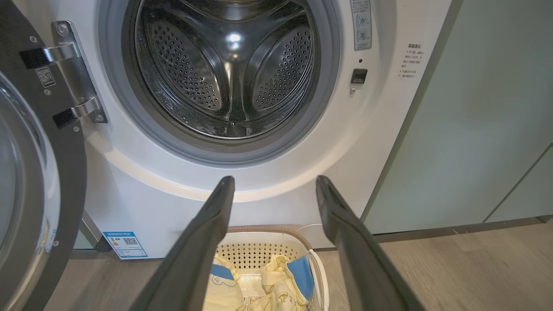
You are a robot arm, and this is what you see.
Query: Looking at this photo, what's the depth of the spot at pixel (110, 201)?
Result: Close to 15.7 in.
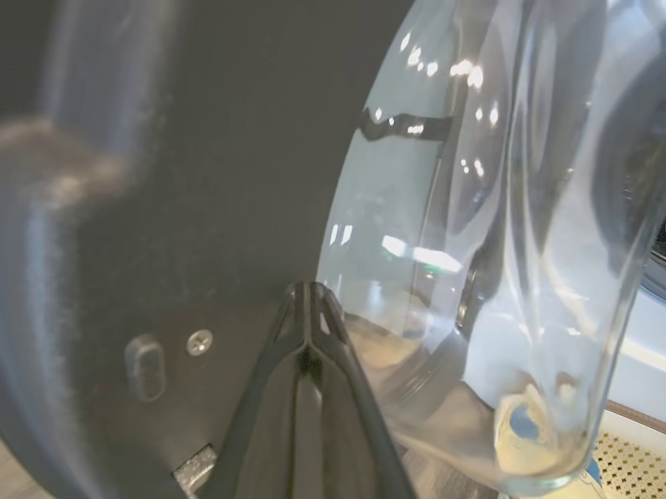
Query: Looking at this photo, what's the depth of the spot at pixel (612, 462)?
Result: Close to 19.6 in.
